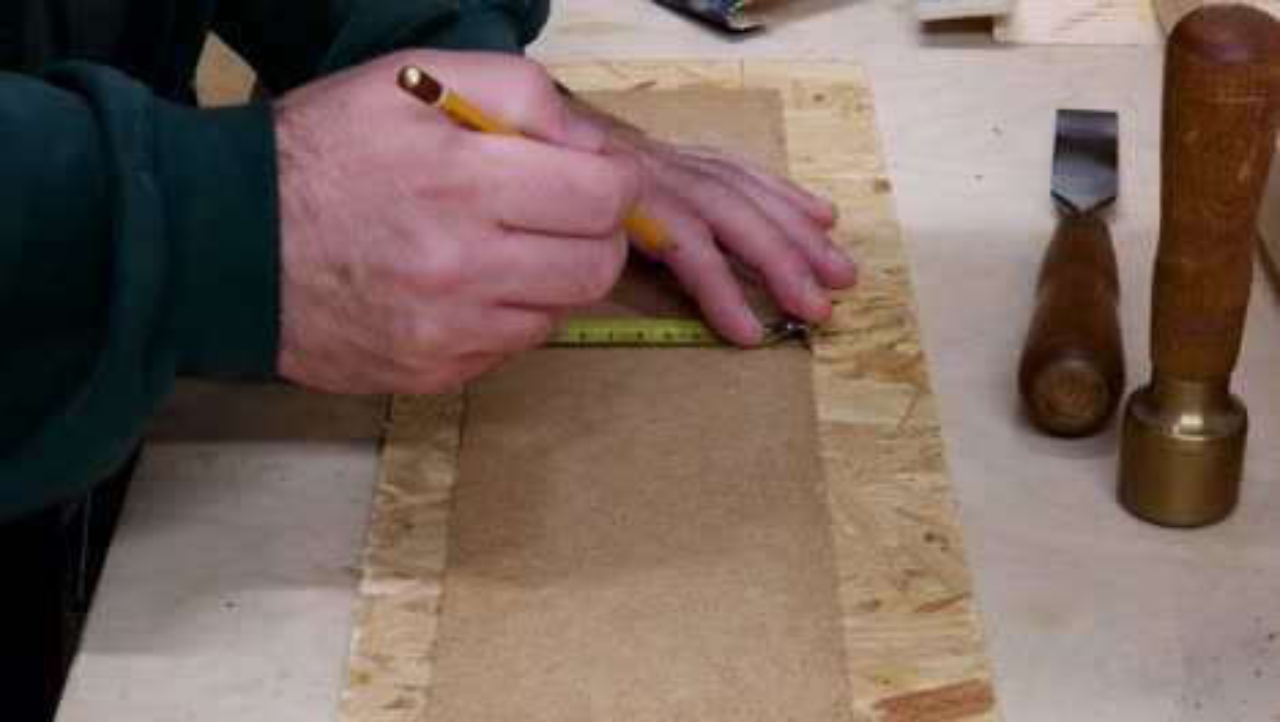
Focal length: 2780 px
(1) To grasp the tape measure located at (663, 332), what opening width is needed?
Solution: 1.3 centimetres
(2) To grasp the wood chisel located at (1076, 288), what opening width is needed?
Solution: 3.5 centimetres
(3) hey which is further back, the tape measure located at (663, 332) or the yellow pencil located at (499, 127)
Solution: the tape measure
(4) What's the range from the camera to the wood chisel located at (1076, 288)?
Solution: 123.6 centimetres
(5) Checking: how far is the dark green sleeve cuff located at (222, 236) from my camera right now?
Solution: 108.7 centimetres
